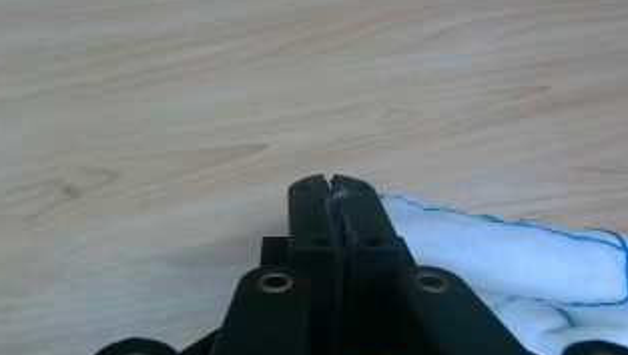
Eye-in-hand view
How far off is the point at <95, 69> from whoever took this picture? 24.0 cm, roughly.
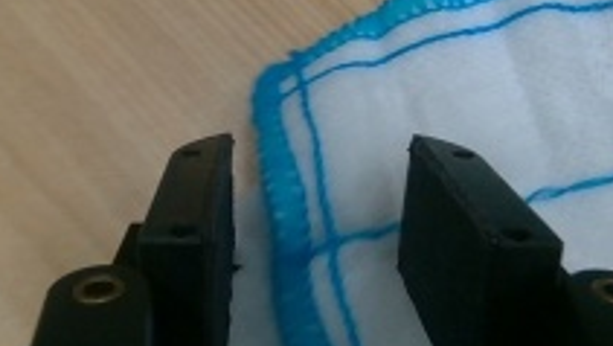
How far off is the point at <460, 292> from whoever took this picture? 8.0 cm, roughly.
